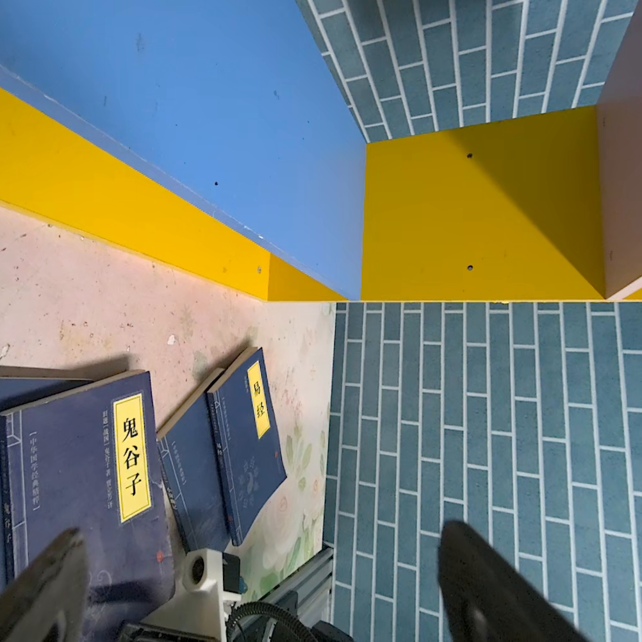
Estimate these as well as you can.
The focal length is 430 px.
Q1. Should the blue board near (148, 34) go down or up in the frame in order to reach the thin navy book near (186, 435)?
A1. Down.

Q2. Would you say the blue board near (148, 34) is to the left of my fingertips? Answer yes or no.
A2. Yes.

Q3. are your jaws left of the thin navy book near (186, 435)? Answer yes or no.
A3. No.

